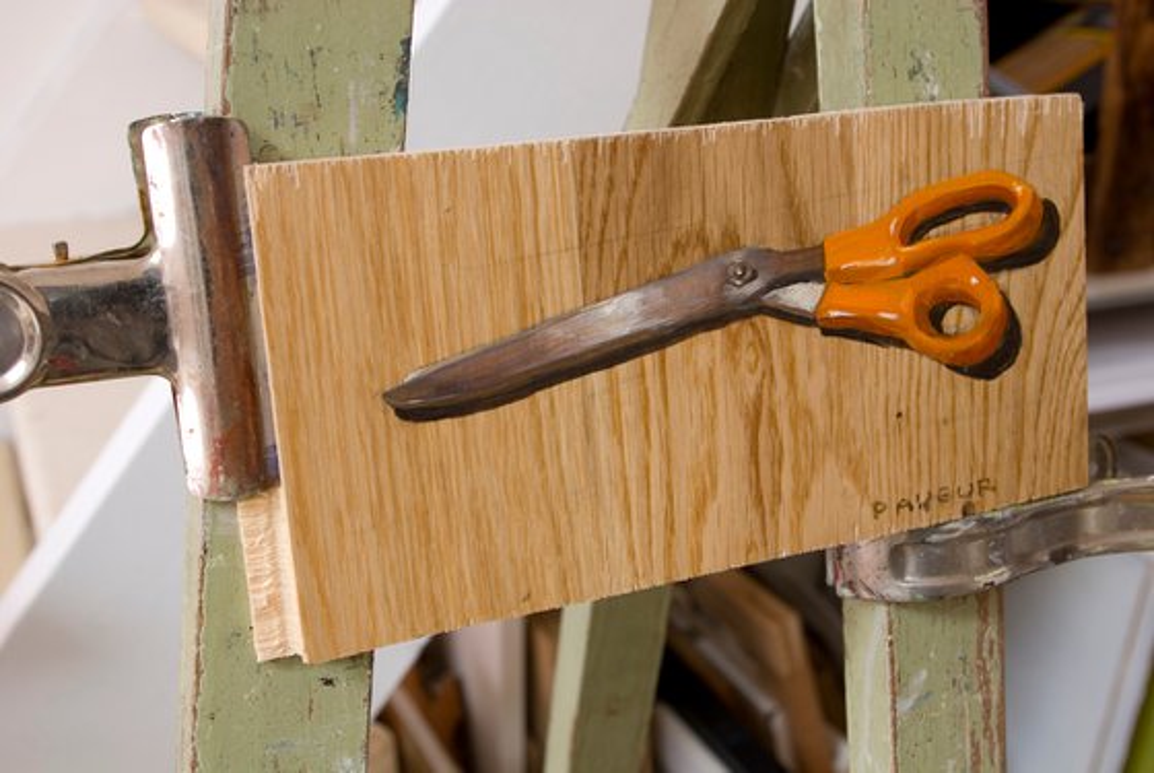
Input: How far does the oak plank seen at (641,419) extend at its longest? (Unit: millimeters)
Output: 235 mm
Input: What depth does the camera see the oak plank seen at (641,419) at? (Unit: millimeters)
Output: 468 mm
